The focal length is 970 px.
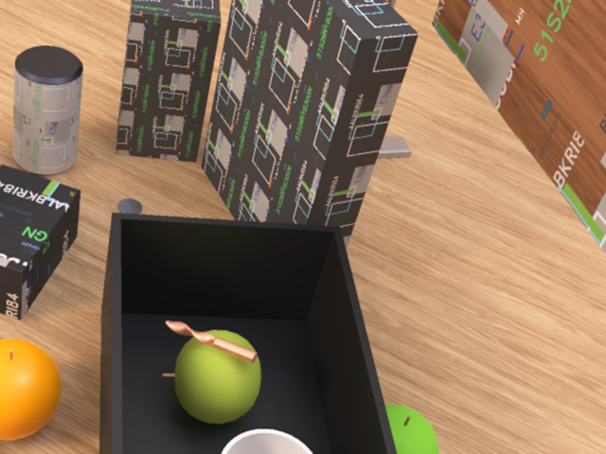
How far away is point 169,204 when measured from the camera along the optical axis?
101.7cm

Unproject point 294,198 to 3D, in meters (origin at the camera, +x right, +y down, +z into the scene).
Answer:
(-0.008, -0.027, 0.898)

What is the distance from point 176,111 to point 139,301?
0.24 meters

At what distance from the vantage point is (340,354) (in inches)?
32.04

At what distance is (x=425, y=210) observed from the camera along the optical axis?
43.39 inches

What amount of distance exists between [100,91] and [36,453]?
0.51 m

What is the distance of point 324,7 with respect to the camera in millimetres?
796

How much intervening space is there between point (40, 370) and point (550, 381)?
0.49 m

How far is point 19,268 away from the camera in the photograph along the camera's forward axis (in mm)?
822

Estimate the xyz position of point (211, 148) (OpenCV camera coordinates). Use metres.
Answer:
(-0.098, -0.084, 1.040)

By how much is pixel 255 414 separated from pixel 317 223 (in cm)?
18.3

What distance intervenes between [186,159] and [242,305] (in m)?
0.24

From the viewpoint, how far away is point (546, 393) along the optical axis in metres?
0.93

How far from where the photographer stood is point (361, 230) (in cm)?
105.2

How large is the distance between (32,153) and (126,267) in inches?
8.39

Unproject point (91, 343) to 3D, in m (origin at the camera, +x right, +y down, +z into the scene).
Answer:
(-0.187, 0.104, 0.857)

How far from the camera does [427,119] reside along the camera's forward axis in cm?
124.3

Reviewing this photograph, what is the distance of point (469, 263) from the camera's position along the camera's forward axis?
1.05 metres
